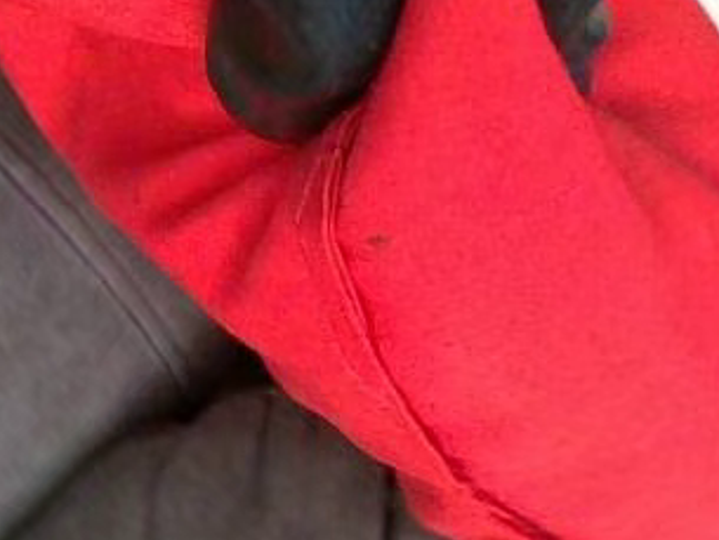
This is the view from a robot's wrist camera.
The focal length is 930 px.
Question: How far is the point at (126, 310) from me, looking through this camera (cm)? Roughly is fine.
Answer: 27

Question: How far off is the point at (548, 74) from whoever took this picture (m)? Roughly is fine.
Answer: 0.06

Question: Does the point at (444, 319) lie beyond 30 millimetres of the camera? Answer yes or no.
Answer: yes

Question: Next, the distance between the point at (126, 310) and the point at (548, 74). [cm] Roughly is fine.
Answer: 22

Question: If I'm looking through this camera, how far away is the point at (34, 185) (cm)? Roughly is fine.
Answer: 24

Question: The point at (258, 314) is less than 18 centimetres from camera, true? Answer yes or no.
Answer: yes

